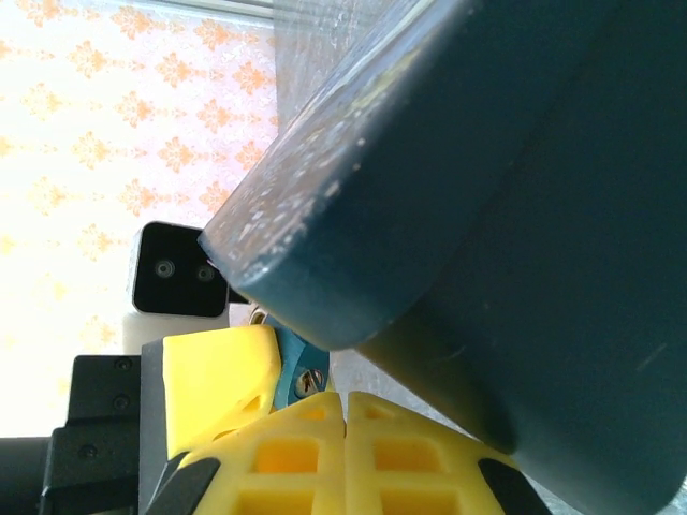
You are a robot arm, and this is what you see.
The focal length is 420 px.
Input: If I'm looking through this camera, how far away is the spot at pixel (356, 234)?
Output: ~0.050 meters.
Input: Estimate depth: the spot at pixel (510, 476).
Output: ~0.060 meters.
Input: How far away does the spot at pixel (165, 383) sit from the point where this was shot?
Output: ~0.118 meters.
